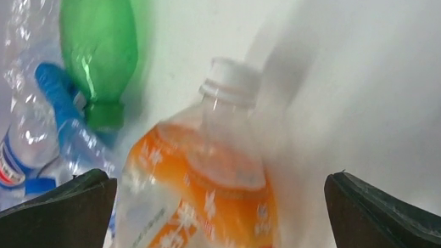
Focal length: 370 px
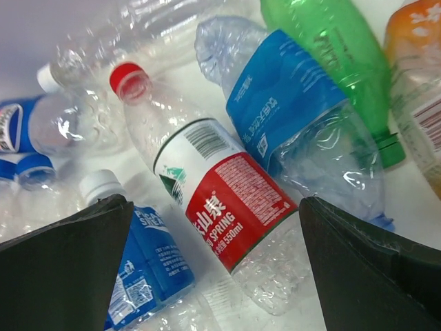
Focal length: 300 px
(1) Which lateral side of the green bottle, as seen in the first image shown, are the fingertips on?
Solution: right
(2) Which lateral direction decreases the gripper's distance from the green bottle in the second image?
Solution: right
